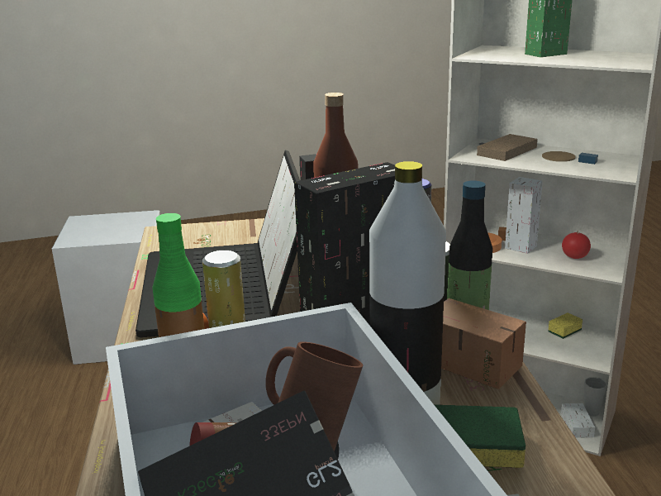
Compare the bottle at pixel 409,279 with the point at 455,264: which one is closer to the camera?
bottle at pixel 409,279
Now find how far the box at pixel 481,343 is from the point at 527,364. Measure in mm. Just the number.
1627
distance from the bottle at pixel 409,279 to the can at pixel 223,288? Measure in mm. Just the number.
316
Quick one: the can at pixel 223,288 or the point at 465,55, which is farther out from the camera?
point at 465,55
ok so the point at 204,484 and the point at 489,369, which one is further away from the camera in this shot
point at 489,369
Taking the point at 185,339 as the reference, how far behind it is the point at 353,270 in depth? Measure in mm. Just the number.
174
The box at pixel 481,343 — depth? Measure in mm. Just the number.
973
